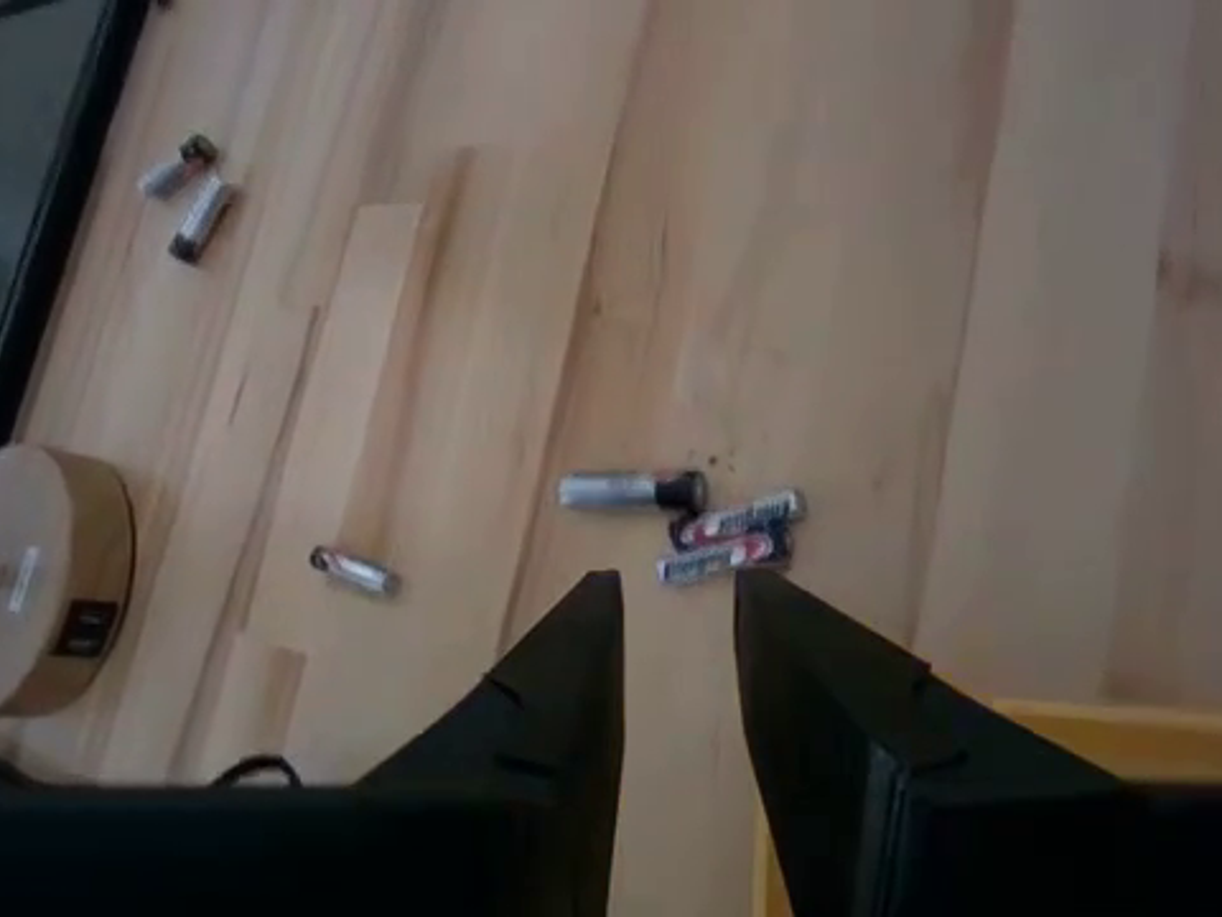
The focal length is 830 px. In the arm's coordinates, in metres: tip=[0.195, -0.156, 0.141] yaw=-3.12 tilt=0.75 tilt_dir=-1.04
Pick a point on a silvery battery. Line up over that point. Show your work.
Silvery battery: at (714, 526)
Going straight down, the gripper lands at: (841, 663)
Offset right in the picture: about -0.035 m
Offset up in the picture: about 0.043 m
Picture right, in the arm's axes = (cos(yaw), sin(yaw)) = (cos(-3.12), sin(-3.12)) = (-1.000, -0.022)
Picture up, in the arm's axes = (-sin(yaw), cos(yaw)) = (0.022, -1.000)
Move = offset right * picture right + offset up * picture up = -0.035 * (-1.000, -0.022) + 0.043 * (0.022, -1.000) = (0.036, -0.042) m
Goal = tip + move = (0.195, -0.156) + (0.036, -0.042) = (0.231, -0.198) m
Length of the move = sqrt(0.036^2 + (-0.042)^2) = 0.055 m
Lined up before moving (within 0.02 m)? 0.055 >= 0.02, so no
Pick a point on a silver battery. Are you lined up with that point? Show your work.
Silver battery: at (339, 564)
Going straight down, the gripper lands at: (841, 663)
Offset right in the picture: about -0.194 m
Offset up in the picture: about 0.043 m
Picture right, in the arm's axes = (cos(yaw), sin(yaw)) = (cos(-3.12), sin(-3.12)) = (-1.000, -0.022)
Picture up, in the arm's axes = (-sin(yaw), cos(yaw)) = (0.022, -1.000)
Move = offset right * picture right + offset up * picture up = -0.194 * (-1.000, -0.022) + 0.043 * (0.022, -1.000) = (0.195, -0.039) m
Goal = tip + move = (0.195, -0.156) + (0.195, -0.039) = (0.390, -0.195) m
Length of the move = sqrt(0.195^2 + (-0.039)^2) = 0.199 m
Lined up (within 0.02 m)? 0.199 >= 0.02, so no
